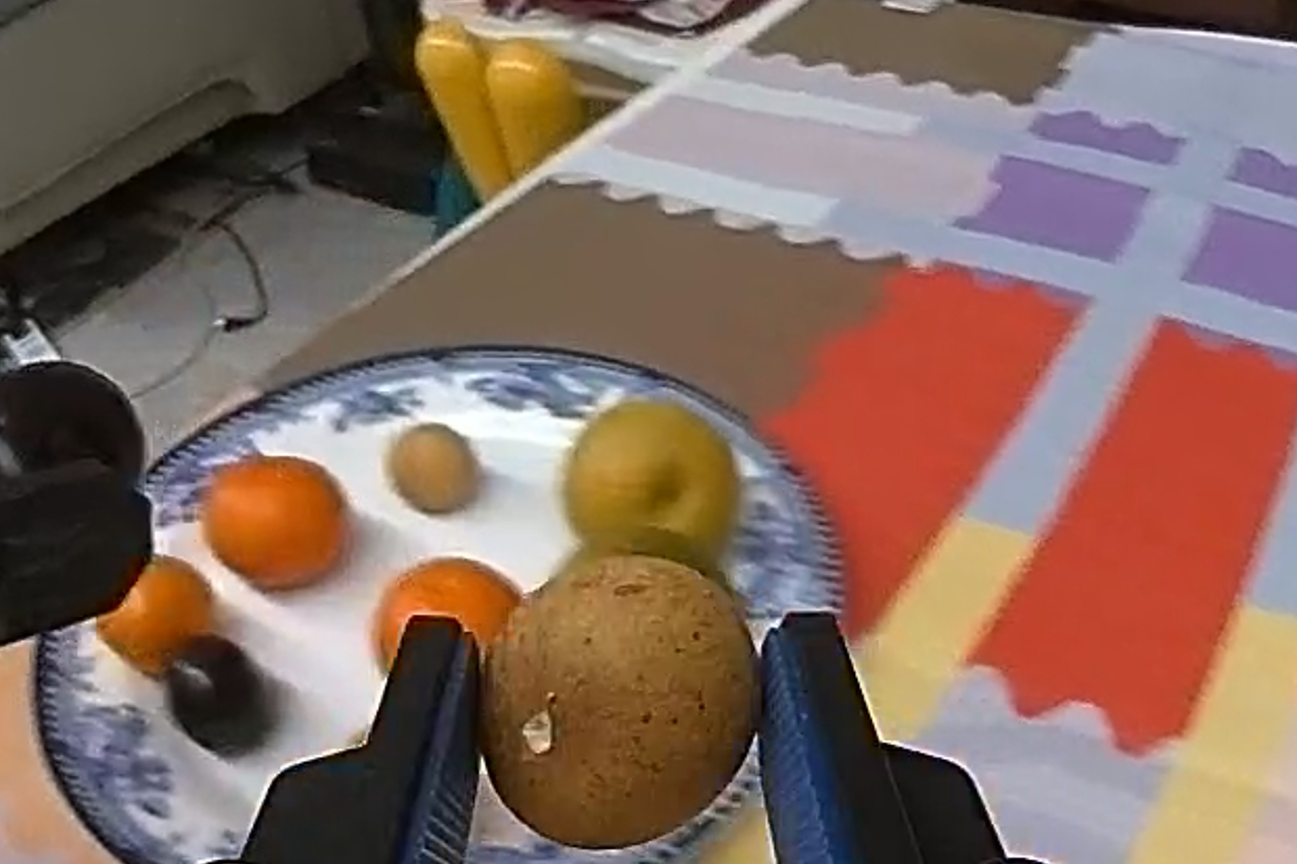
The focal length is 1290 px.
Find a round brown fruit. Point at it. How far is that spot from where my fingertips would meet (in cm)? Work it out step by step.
Where the fingertips would meet: pixel (630, 664), depth ≈ 12.9 cm
Round brown fruit: pixel (616, 683), depth ≈ 10.9 cm
Forward = object depth - fingertip depth = 10.9 - 12.9 = -2.0 cm
Right of the fingertips ≈ -0.1 cm
Down from the fingertips ≈ -0.4 cm
Straight-line distance = sqrt(forward^2 + right^2 + down^2) = sqrt((-2.0)^2 + (-0.1)^2 + (-0.4)^2) = 2.0 cm
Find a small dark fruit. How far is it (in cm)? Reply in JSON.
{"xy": [220, 693], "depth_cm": 29.6}
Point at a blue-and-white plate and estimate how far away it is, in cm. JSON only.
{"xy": [174, 806], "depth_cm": 28.0}
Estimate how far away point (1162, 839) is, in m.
0.255
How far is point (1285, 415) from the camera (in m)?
0.369
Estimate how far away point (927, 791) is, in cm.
9.5
